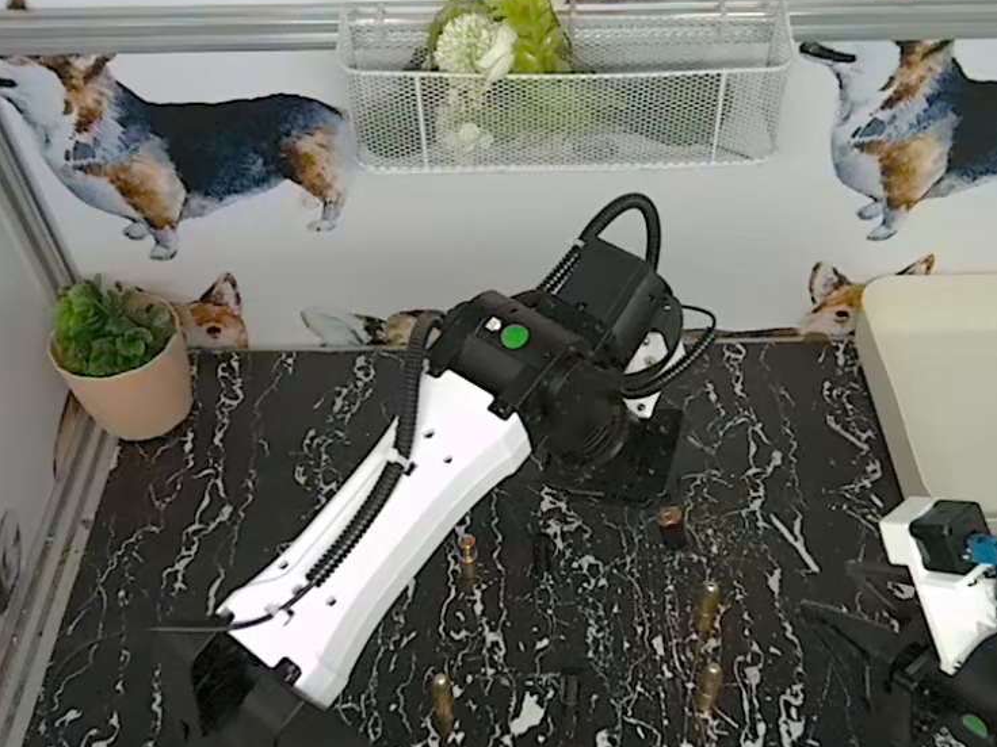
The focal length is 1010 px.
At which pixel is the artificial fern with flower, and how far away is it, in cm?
(507, 27), 83.2 cm
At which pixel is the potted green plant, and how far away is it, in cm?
(121, 347), 105.5 cm
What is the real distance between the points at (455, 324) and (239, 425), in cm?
68.1
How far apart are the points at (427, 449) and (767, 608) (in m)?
0.580
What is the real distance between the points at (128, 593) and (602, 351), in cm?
63.9
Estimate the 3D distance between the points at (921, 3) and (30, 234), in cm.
94.0
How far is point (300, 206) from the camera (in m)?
1.123
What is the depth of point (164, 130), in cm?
103.8
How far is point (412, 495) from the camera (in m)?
0.519
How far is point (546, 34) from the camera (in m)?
0.846
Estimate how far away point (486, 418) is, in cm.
53.3
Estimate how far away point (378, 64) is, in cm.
95.1
